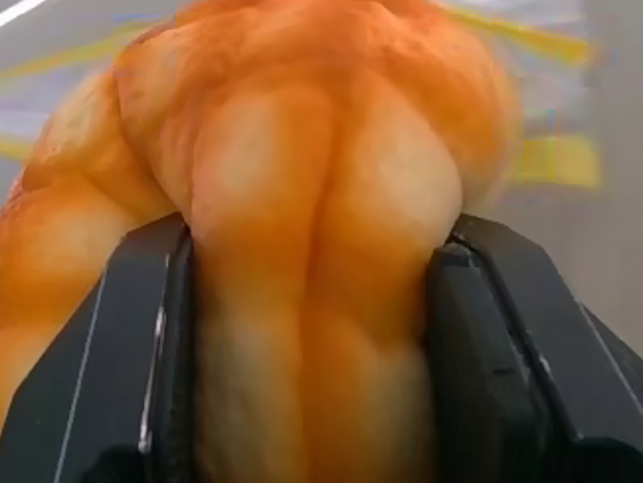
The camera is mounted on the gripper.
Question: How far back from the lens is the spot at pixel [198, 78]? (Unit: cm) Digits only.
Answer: 8.9

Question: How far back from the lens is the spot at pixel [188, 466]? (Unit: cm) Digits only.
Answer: 7.2

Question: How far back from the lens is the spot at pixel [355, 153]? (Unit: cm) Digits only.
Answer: 7.5

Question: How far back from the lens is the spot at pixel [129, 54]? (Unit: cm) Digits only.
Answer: 10.6

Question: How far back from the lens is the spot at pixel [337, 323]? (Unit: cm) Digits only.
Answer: 7.4

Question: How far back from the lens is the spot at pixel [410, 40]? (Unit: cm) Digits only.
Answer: 8.6

